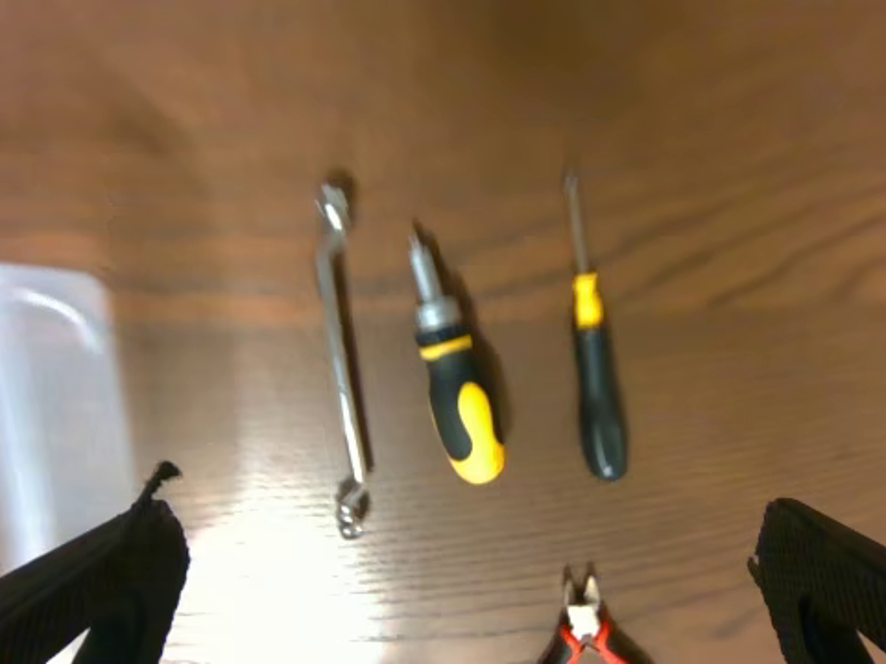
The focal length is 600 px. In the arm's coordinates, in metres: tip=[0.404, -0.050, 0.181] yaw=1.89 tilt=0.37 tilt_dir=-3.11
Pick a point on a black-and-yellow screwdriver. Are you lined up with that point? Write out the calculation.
Black-and-yellow screwdriver: at (464, 412)
Where the gripper would land: (420, 371)
Offset right in the picture ~ 0.018 m
Offset up in the picture ~ -0.014 m
Picture right, in the arm's axes = (cos(yaw), sin(yaw)) = (cos(1.89), sin(1.89)) = (-0.314, 0.949)
Picture up, in the arm's axes = (-sin(yaw), cos(yaw)) = (-0.949, -0.314)
Move = offset right * picture right + offset up * picture up = 0.018 * (-0.314, 0.949) + (-0.014) * (-0.949, -0.314) = (0.008, 0.021) m
Goal = tip + move = (0.404, -0.050) + (0.008, 0.021) = (0.412, -0.029) m
Length of the move = sqrt(0.008**2 + 0.021**2) = 0.022 m
Lined up (within 0.02 m)? 0.022 >= 0.02, so no
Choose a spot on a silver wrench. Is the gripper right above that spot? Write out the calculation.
Silver wrench: at (333, 200)
Where the gripper would land: (420, 371)
Offset right in the picture ~ -0.042 m
Offset up in the picture ~ 0.081 m
Picture right, in the arm's axes = (cos(yaw), sin(yaw)) = (cos(1.89), sin(1.89)) = (-0.314, 0.949)
Picture up, in the arm's axes = (-sin(yaw), cos(yaw)) = (-0.949, -0.314)
Move = offset right * picture right + offset up * picture up = -0.042 * (-0.314, 0.949) + 0.081 * (-0.949, -0.314) = (-0.064, -0.065) m
Goal = tip + move = (0.404, -0.050) + (-0.064, -0.065) = (0.340, -0.115) m
Length of the move = sqrt((-0.064)**2 + (-0.065)**2) = 0.091 m
Lined up (within 0.02 m)? 0.091 >= 0.02, so no
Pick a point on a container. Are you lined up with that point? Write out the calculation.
Container: at (4, 441)
Where the gripper would land: (420, 371)
Offset right in the picture ~ -0.193 m
Offset up in the picture ~ -0.033 m
Picture right, in the arm's axes = (cos(yaw), sin(yaw)) = (cos(1.89), sin(1.89)) = (-0.314, 0.949)
Picture up, in the arm's axes = (-sin(yaw), cos(yaw)) = (-0.949, -0.314)
Move = offset right * picture right + offset up * picture up = -0.193 * (-0.314, 0.949) + (-0.033) * (-0.949, -0.314) = (0.092, -0.173) m
Goal = tip + move = (0.404, -0.050) + (0.092, -0.173) = (0.496, -0.223) m
Length of the move = sqrt(0.092**2 + (-0.173)**2) = 0.196 m
Lined up (within 0.02 m)? 0.196 >= 0.02, so no
